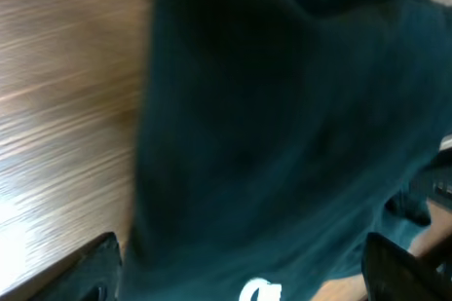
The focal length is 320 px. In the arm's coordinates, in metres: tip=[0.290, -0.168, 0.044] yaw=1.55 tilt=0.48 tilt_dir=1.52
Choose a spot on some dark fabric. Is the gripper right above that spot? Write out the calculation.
Dark fabric: pixel (320, 71)
Going straight down, the gripper lands at: (188, 166)
Gap right in the picture ≈ 0.063 m
Gap up in the picture ≈ 0.035 m
Picture right, in the arm's axes = (cos(yaw), sin(yaw)) = (cos(1.55), sin(1.55)) = (0.021, 1.000)
Picture up, in the arm's axes = (-sin(yaw), cos(yaw)) = (-1.000, 0.021)
Move = gap right × picture right + gap up × picture up = 0.063 × (0.021, 1.000) + 0.035 × (-1.000, 0.021) = (-0.034, 0.064) m
New position = tip + move = (0.290, -0.168) + (-0.034, 0.064) = (0.256, -0.104) m
Length of the move = √((-0.034)² + 0.064²) = 0.072 m
Lined up (within 0.02 m)? 0.072 ≥ 0.02, so no
